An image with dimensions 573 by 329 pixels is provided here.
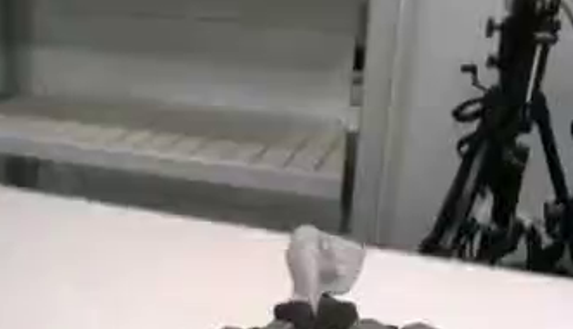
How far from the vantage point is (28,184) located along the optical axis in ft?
5.05

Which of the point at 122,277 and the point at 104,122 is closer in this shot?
the point at 122,277

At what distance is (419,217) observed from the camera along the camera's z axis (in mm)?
1440

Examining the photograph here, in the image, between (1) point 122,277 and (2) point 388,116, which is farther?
(2) point 388,116

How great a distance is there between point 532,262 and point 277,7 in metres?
0.74

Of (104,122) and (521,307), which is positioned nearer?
(521,307)

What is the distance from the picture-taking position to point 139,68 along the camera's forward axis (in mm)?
1406

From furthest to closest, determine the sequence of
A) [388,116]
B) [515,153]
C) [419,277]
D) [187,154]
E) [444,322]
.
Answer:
1. [388,116]
2. [187,154]
3. [515,153]
4. [419,277]
5. [444,322]

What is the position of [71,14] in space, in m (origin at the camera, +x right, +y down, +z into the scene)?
(-0.521, -0.362, 1.420)

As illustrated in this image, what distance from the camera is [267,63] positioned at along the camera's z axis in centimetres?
131.3

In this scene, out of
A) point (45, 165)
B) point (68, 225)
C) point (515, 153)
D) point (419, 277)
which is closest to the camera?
point (419, 277)

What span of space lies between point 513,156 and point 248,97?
0.66m

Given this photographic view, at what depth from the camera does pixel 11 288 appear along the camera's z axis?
459 mm

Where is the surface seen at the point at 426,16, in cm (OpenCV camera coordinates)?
(33.1, -34.7, 135.6)

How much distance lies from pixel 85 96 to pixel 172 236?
992 mm

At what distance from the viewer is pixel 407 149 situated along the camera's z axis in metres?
1.40

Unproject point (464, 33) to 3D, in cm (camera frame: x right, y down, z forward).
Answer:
(41.8, -30.5, 134.6)

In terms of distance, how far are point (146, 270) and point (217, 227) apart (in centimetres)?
10.6

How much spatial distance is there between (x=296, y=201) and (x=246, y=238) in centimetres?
78.0

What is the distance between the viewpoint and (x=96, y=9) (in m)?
1.40

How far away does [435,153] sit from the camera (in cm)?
139.3

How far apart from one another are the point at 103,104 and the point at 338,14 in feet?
1.94

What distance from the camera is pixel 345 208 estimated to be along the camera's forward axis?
2.779ft
